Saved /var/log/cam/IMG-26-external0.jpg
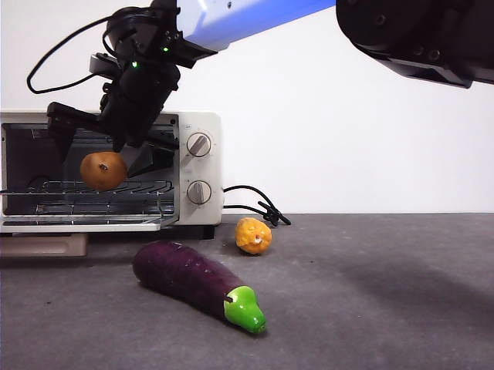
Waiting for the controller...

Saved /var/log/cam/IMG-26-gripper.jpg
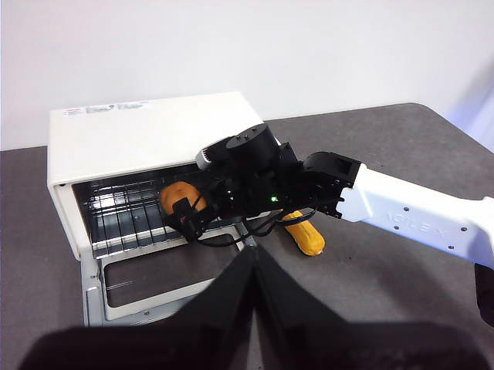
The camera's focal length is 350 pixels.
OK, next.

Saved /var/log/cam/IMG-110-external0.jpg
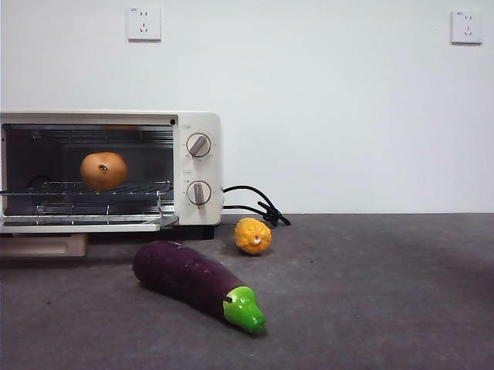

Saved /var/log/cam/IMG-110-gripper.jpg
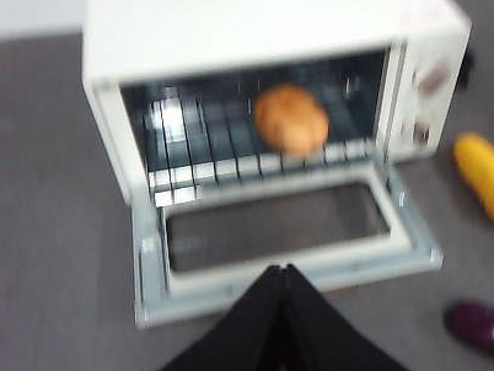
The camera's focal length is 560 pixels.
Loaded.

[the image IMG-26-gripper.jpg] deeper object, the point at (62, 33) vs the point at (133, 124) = point at (62, 33)
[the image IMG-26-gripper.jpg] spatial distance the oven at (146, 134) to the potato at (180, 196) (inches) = 4.8
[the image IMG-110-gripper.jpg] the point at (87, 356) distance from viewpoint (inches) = 21.3
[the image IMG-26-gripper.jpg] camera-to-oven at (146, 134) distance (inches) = 22.9
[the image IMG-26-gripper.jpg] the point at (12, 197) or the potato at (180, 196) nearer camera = potato at (180, 196)
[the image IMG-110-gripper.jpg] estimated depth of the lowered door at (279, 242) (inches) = 24.1
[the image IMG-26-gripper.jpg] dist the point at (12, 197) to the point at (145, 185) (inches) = 10.8
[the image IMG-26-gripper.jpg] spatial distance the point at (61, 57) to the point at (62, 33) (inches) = 2.0
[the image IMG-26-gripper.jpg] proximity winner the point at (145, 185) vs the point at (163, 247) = point at (163, 247)
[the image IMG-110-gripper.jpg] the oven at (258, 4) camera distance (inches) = 21.5
